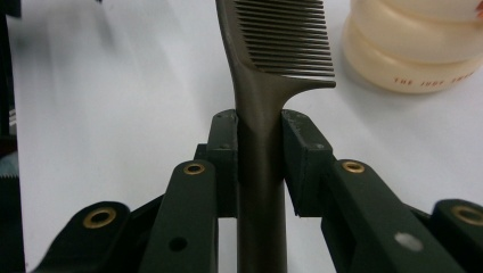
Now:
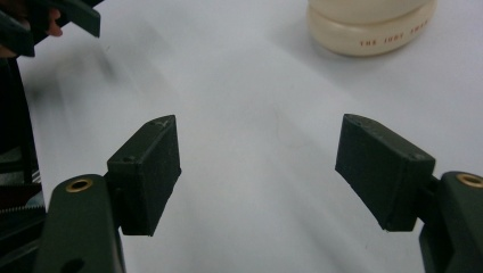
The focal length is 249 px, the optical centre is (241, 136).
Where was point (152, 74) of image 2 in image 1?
[156, 53]
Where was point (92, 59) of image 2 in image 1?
[91, 17]
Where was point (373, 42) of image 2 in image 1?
[408, 82]
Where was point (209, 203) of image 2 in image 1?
hidden
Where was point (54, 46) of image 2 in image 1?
out of view
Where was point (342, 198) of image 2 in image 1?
hidden
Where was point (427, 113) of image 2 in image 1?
[447, 173]
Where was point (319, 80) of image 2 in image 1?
[339, 106]
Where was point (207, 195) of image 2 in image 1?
hidden
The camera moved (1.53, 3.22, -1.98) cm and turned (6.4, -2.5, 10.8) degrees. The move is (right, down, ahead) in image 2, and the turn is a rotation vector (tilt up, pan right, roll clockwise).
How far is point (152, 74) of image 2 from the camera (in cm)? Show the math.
Same point in image 1: (156, 53)
Lens distortion: small
Without the rotation = (156, 53) rotated by (-6.4, 2.5, -10.8) degrees = (159, 99)
Parallax in y = 99 - 74 = 25 px
Pixels from centre = 99 - 136 = -37 px
Depth = (focal length * move down - pixels from centre * move ahead) / parallax = (249 * 3.22 - (-37) * (-1.98)) / 25 = (801.78 - 73.26) / 25 = 728.52 / 25 = 29.1 cm
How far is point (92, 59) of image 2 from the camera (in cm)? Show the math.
Same point in image 1: (91, 17)
Lens distortion: small
Without the rotation = (91, 17) rotated by (-6.4, 2.5, -10.8) degrees = (95, 79)
Parallax in y = 79 - 59 = 20 px
Pixels from centre = 79 - 136 = -57 px
Depth = (focal length * move down - pixels from centre * move ahead) / parallax = (249 * 3.22 - (-57) * (-1.98)) / 20 = (801.78 - 112.86) / 20 = 688.92 / 20 = 34.4 cm
